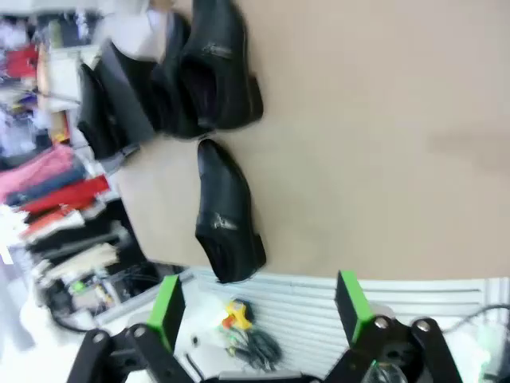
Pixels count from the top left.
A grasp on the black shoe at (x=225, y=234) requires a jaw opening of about 97 millimetres.
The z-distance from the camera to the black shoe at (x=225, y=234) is 499 millimetres.
